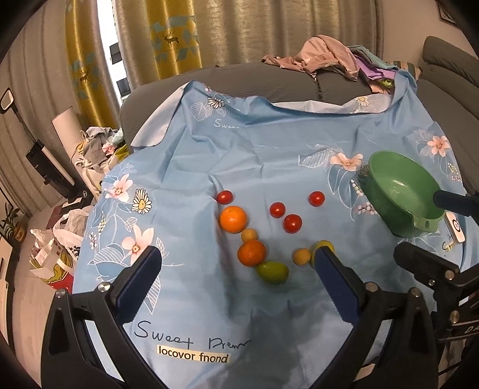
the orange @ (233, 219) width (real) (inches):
2
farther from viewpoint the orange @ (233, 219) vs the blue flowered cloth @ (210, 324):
orange
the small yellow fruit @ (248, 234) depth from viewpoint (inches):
11
